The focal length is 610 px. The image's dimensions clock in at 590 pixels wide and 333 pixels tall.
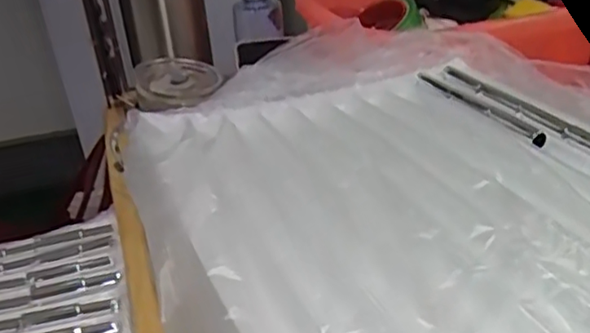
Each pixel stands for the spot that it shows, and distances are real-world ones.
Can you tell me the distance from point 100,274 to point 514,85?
1.373 ft

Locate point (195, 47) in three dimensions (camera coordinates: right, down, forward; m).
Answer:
(-0.117, -0.139, 0.713)

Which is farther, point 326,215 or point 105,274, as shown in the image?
point 105,274

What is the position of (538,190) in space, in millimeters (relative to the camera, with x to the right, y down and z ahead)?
(151, 15, 378)

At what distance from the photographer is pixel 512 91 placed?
0.52 m

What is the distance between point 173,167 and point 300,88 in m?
0.18

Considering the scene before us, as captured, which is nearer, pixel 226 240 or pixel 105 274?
pixel 226 240

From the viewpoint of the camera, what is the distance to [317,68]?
53.9 centimetres

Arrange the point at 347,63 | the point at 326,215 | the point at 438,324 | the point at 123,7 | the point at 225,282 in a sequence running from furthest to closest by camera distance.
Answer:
1. the point at 123,7
2. the point at 347,63
3. the point at 326,215
4. the point at 225,282
5. the point at 438,324

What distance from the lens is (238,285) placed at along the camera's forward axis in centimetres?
31.6

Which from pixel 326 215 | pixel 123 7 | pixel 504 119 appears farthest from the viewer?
pixel 123 7

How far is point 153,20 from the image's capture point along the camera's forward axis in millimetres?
665

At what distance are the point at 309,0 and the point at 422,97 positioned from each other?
0.893ft

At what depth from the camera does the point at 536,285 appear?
0.30m

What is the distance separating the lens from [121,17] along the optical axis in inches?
27.94

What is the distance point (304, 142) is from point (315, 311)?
20.3 cm

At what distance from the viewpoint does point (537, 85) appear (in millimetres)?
516

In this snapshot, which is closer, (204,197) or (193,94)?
(204,197)

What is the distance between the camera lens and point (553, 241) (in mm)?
328

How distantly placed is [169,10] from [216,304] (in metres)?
0.45

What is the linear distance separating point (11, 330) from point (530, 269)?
435 millimetres

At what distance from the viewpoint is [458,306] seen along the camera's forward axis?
28.0 cm

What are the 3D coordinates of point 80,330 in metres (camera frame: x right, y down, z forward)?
(-0.186, 0.141, 0.527)
